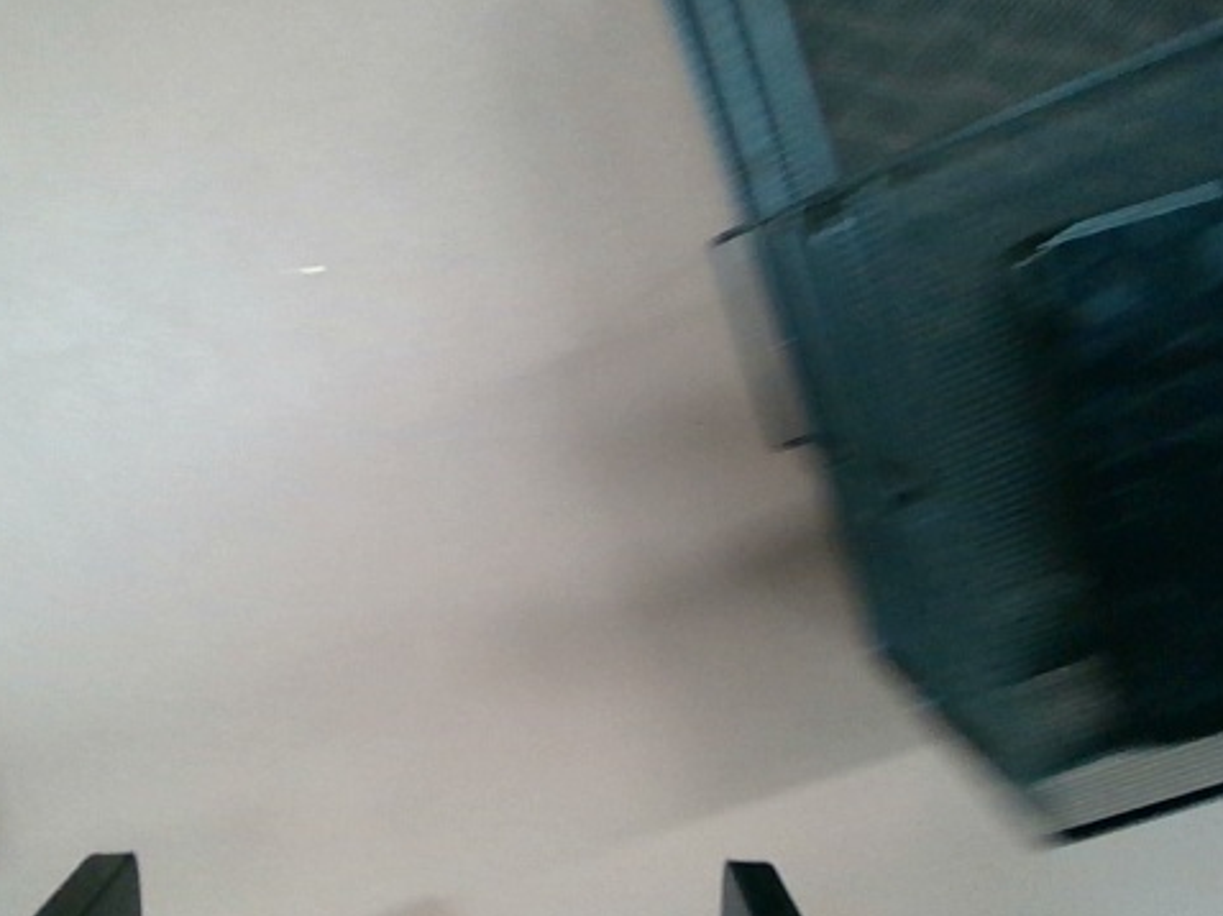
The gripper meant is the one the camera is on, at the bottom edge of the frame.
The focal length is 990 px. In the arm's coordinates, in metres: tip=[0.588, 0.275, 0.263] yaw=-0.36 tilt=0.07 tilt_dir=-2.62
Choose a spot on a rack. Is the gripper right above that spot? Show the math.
Rack: pixel (1009, 420)
Going straight down, the gripper lands at: (500, 561)
Error right in the image ≈ 0.152 m
Error up in the image ≈ 0.067 m
Image right, in the arm's axes = (cos(yaw), sin(yaw)) = (cos(-0.36), sin(-0.36)) = (0.936, -0.352)
Image up, in the arm's axes = (-sin(yaw), cos(yaw)) = (0.352, 0.936)
Move = error right × image right + error up × image up = 0.152 × (0.936, -0.352) + 0.067 × (0.352, 0.936) = (0.166, 0.009) m
Target = tip + move = (0.588, 0.275) + (0.166, 0.009) = (0.754, 0.284) m
Length of the move = √(0.166² + 0.009²) = 0.166 m
Lined up (within 0.02 m)? 0.166 ≥ 0.02, so no
